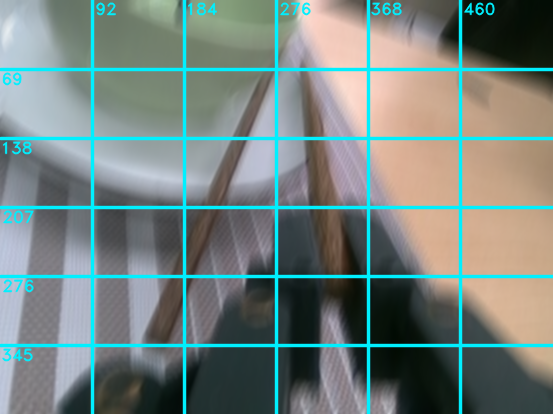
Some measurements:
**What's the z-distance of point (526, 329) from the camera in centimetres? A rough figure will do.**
24cm

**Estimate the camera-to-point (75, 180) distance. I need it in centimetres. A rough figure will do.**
15cm

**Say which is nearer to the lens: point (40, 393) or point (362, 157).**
Point (40, 393)

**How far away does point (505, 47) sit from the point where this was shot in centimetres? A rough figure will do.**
145cm

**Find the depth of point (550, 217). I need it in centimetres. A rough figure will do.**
36cm

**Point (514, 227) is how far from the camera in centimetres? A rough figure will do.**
32cm

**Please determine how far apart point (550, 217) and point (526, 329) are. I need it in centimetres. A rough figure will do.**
16cm

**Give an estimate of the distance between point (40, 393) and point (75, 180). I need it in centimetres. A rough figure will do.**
7cm

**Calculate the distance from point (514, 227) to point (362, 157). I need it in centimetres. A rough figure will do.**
14cm

